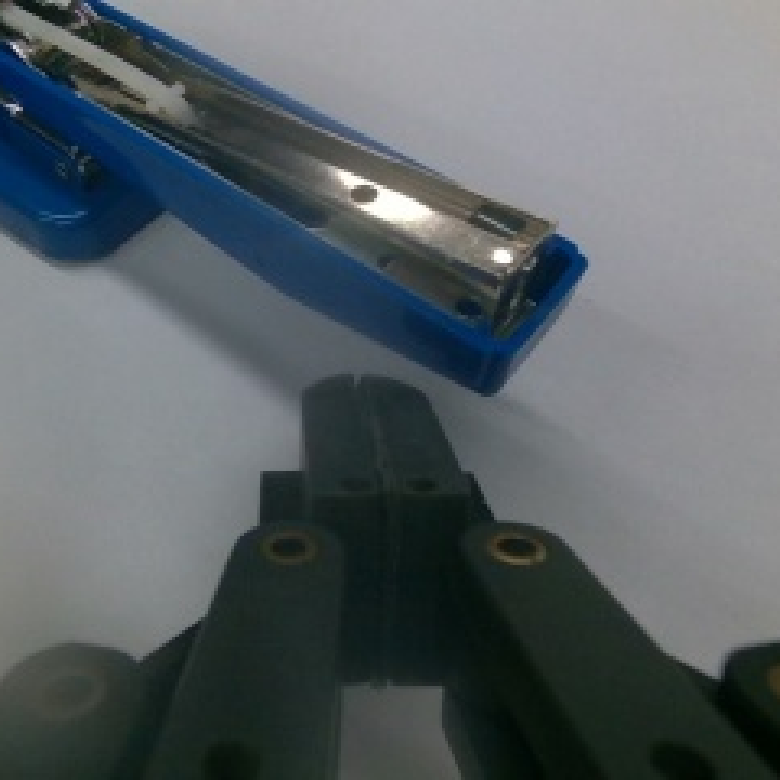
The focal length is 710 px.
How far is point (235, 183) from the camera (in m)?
0.113
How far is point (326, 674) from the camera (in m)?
0.053
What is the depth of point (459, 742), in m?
0.072
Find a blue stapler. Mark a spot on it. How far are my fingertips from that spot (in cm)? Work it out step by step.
Where the fingertips would meet: at (350, 429), depth ≈ 11.2 cm
Blue stapler: at (60, 112), depth ≈ 12.9 cm
Forward = object depth − fingertip depth = 12.9 − 11.2 = 1.7 cm
Right of the fingertips ≈ -5.2 cm
Down from the fingertips ≈ -5.7 cm
Total distance = √(forward² + right² + down²) = √(1.7² + (-5.2)² + (-5.7)²) = 7.9 cm
